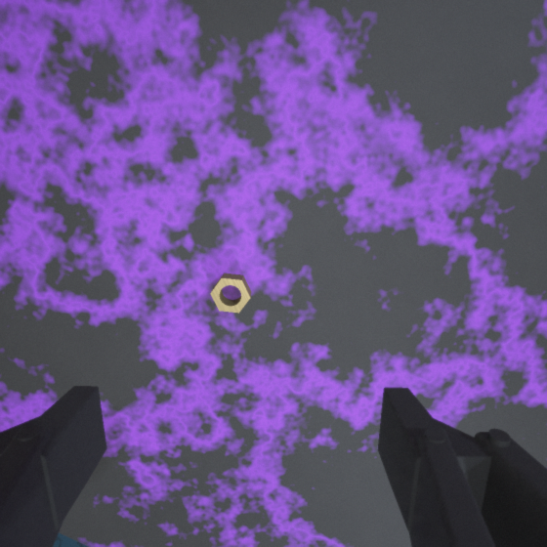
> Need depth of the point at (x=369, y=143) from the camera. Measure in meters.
0.266
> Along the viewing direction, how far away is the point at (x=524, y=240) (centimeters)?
28.5
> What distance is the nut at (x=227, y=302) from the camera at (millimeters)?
291
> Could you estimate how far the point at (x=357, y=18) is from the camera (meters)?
0.245
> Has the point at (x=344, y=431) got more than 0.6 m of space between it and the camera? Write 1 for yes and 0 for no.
0
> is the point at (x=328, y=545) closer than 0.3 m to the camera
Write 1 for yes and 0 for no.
0
